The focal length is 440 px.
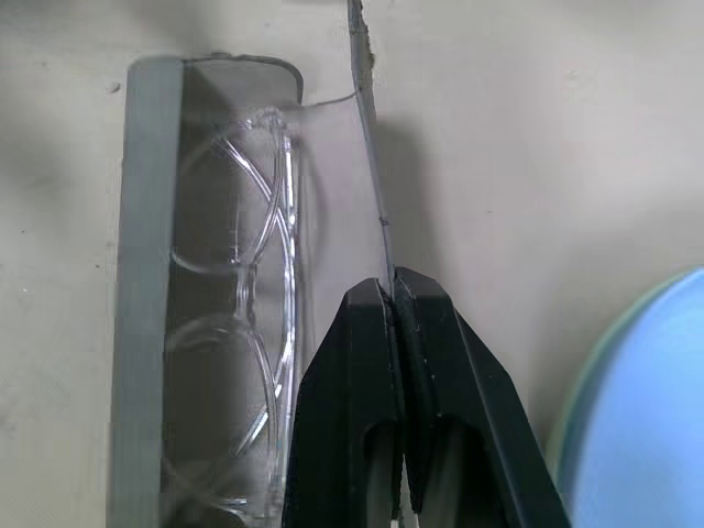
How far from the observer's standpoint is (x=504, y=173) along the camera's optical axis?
7.55 inches

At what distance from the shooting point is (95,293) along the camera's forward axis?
0.499ft

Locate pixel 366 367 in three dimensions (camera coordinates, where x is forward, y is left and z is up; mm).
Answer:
(65, -3, -15)

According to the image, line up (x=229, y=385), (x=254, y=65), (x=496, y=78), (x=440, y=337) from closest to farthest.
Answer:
(x=440, y=337) → (x=229, y=385) → (x=254, y=65) → (x=496, y=78)

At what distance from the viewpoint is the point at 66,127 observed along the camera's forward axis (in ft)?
0.543

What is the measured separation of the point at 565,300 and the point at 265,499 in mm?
137

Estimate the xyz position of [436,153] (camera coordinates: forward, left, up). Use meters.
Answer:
(0.188, -0.039, 0.048)

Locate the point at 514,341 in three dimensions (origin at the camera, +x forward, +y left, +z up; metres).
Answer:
(0.169, -0.066, -0.030)

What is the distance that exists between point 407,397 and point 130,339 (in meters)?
0.081

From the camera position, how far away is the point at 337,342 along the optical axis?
0.232 ft

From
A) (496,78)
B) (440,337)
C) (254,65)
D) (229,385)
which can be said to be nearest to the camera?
(440,337)

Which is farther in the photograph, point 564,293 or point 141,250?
point 564,293

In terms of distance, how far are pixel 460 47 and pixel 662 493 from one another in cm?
20.2

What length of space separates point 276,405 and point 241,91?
9.9 cm

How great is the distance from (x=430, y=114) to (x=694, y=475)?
17.6cm

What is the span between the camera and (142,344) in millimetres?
112

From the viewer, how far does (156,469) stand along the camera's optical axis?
0.104 metres

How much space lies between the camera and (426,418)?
0.061m

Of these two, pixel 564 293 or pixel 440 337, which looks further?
pixel 564 293

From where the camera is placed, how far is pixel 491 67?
20.4cm

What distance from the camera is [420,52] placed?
199 mm

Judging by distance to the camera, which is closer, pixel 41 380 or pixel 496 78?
pixel 41 380

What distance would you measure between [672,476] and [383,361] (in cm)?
16.2
